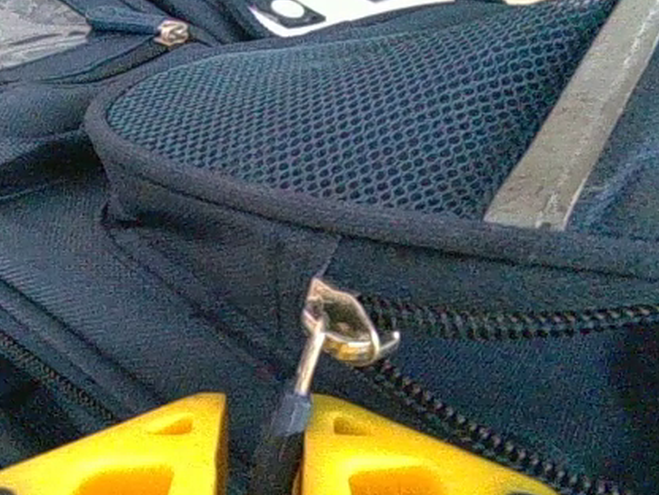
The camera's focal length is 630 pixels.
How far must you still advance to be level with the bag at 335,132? 25 mm in the pointing direction.
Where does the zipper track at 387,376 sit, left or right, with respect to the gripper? For the zipper track at 387,376, it's right.
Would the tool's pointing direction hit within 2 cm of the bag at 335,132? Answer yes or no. no
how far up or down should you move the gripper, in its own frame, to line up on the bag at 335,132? You'd move 38 mm up.
